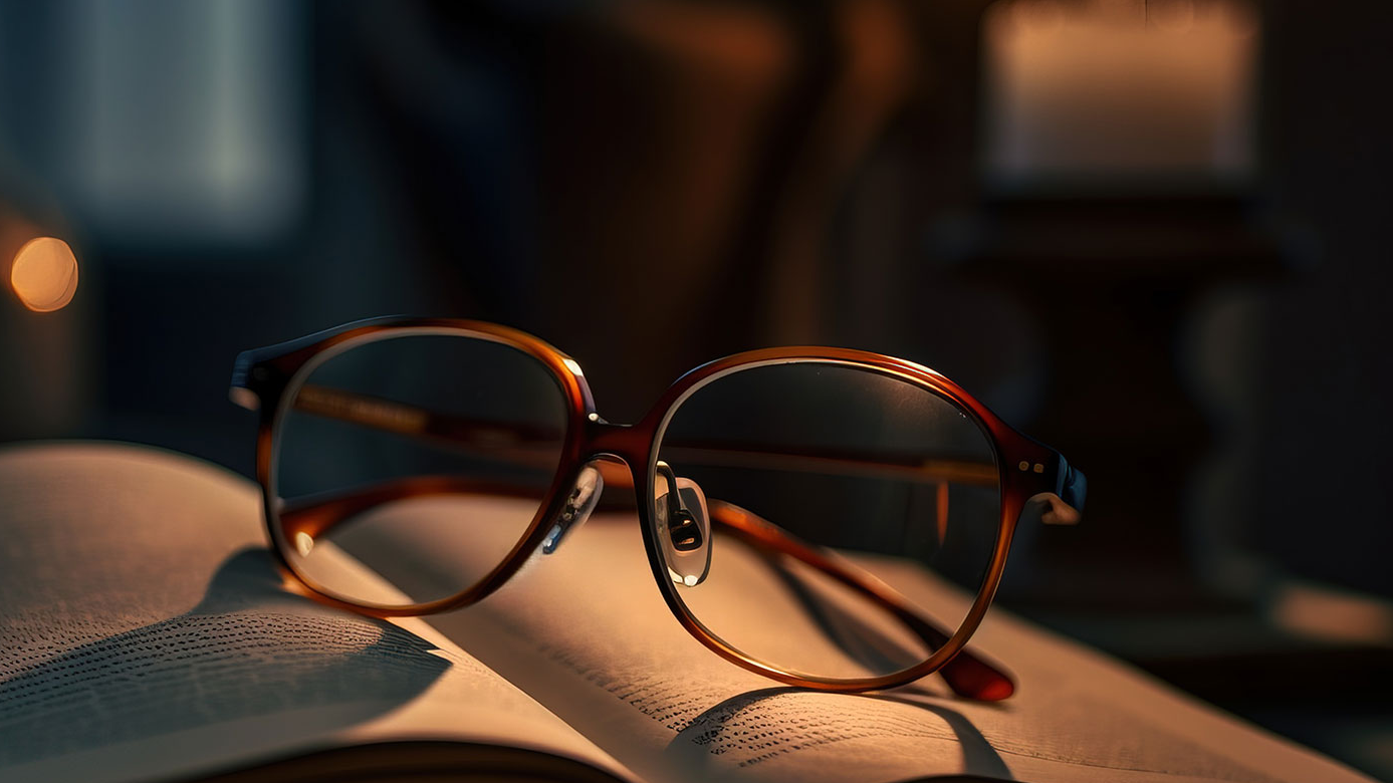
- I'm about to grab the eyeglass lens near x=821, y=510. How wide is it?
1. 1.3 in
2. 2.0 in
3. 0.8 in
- 2
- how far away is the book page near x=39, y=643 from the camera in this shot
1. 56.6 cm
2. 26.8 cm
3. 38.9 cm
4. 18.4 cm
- 2
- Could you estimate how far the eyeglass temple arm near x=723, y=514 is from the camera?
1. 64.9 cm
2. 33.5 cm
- 2
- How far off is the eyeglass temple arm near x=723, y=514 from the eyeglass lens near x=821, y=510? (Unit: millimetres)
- 16 mm.
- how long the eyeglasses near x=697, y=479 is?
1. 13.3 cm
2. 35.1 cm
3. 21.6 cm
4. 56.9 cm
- 1
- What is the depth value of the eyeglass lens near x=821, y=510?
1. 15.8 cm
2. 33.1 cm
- 2
